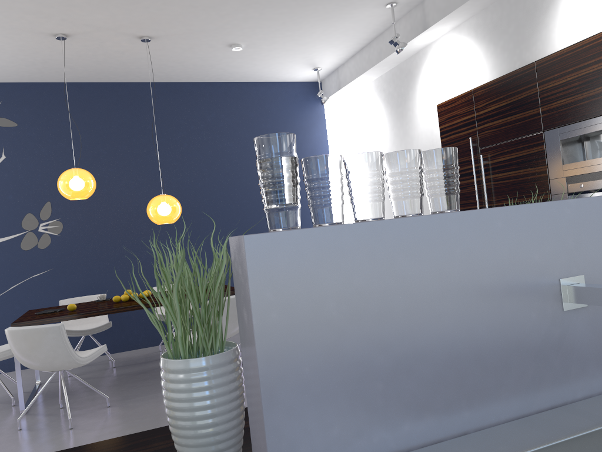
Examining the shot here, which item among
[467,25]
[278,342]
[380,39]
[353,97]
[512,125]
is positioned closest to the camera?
[278,342]

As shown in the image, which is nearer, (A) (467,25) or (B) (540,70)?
(B) (540,70)

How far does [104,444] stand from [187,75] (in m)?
6.29

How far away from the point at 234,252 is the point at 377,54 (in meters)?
5.93

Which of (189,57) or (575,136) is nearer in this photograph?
(575,136)

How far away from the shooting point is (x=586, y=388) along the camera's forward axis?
103 cm

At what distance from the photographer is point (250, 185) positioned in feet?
24.3

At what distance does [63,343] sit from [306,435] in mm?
3659

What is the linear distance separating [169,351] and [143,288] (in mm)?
6215

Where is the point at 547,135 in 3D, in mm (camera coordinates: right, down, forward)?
(2061, -754, 4357)

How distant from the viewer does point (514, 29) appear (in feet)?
15.3

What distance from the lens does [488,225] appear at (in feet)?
3.15

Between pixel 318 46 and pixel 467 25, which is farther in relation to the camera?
pixel 318 46

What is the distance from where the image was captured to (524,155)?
4.62m

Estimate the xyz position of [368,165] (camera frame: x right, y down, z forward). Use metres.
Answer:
(0.12, -0.10, 0.90)

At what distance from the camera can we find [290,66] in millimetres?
6988

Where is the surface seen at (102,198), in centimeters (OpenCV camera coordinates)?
(-255, -35, 671)

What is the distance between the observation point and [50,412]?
442 cm

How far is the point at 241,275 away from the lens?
0.83 metres

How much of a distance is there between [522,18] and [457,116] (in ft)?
3.72

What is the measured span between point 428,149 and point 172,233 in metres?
3.49

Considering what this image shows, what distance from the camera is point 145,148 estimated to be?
6.93 metres

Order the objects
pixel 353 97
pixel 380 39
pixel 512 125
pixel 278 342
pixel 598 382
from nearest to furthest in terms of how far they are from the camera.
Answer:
pixel 278 342
pixel 598 382
pixel 512 125
pixel 380 39
pixel 353 97
